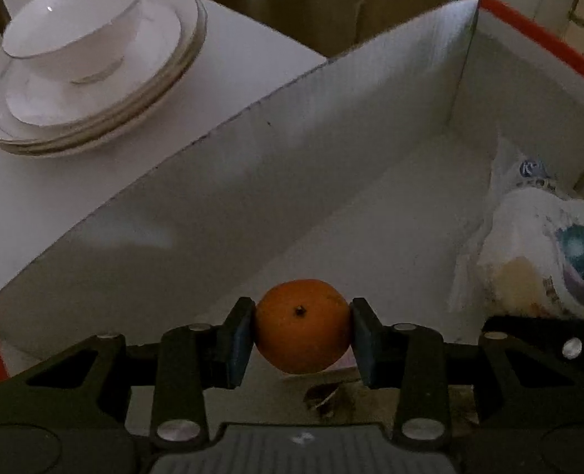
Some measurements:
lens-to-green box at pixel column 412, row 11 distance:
not in view
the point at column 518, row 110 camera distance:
8.1 inches
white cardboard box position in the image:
column 361, row 98
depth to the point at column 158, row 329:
8.0 inches
